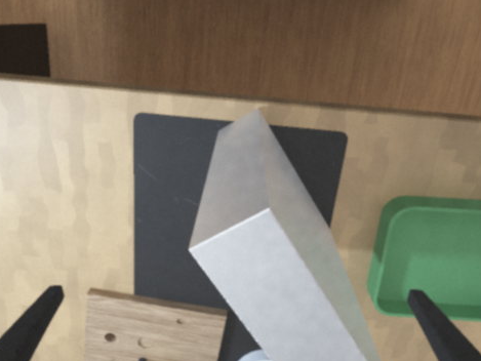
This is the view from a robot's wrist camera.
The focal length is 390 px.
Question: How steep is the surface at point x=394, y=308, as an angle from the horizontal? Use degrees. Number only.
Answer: 89

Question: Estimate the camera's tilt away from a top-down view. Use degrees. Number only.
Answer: 23

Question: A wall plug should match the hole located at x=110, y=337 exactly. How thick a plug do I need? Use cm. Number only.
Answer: 1.5

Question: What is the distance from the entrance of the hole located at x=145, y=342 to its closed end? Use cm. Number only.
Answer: 0.3

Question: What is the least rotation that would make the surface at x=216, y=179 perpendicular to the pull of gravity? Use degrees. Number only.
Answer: 90

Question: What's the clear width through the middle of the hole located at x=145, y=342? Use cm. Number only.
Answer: 1.9

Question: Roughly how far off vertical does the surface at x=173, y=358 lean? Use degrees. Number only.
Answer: 90

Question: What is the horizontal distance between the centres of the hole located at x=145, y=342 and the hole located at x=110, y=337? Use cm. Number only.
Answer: 4.4

